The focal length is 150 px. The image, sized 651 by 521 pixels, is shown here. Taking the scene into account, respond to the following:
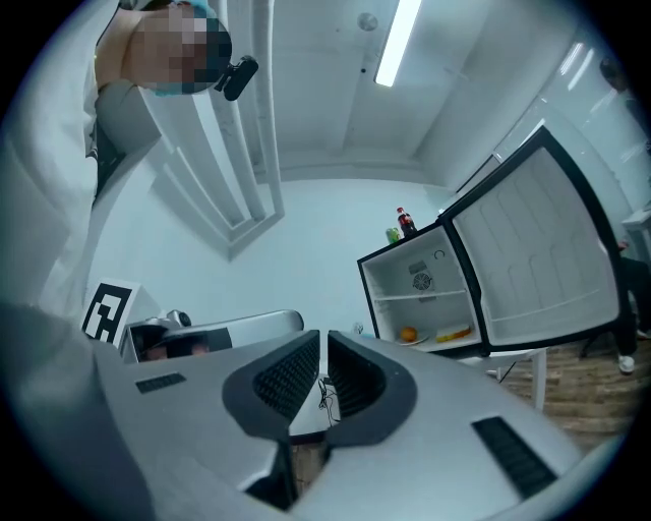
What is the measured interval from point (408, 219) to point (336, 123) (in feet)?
6.116

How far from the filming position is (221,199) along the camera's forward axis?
1030 mm

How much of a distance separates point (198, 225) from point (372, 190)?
1.716 meters

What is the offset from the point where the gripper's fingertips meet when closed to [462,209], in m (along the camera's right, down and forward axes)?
(0.387, -0.191, 0.233)

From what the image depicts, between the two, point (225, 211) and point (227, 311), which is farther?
point (225, 211)

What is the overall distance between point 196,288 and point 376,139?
2.782m

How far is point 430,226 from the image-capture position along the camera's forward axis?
0.475m

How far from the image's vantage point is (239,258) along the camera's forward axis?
1179mm

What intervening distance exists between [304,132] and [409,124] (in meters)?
1.564

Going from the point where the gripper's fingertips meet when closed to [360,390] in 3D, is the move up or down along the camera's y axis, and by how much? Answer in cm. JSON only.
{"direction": "down", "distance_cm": 1.8}

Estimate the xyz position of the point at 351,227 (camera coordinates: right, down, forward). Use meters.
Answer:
(0.222, -0.288, 1.412)

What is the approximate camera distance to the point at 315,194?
5.109ft

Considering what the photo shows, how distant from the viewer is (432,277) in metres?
0.614

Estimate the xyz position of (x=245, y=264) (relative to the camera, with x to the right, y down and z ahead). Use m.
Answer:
(-0.673, 0.049, 1.167)

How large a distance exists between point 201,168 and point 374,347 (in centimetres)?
125.0

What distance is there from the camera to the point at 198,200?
77.9 centimetres

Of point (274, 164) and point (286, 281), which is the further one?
point (286, 281)

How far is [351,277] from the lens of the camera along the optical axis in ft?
3.964

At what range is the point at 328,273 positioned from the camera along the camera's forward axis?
120.2 cm

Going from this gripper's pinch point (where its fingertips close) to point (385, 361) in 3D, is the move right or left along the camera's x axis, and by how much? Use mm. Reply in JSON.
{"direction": "right", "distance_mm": 34}

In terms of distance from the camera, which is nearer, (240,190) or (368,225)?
(240,190)

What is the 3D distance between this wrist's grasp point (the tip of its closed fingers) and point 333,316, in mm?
1032

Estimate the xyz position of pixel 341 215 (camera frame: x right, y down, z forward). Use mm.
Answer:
(132, -420, 1466)

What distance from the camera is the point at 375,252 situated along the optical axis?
24.99 inches

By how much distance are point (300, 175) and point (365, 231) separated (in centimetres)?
108.6

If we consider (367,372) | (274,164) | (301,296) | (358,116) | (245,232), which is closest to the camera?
(367,372)

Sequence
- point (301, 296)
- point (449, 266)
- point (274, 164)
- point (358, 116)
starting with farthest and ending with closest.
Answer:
point (358, 116), point (301, 296), point (274, 164), point (449, 266)
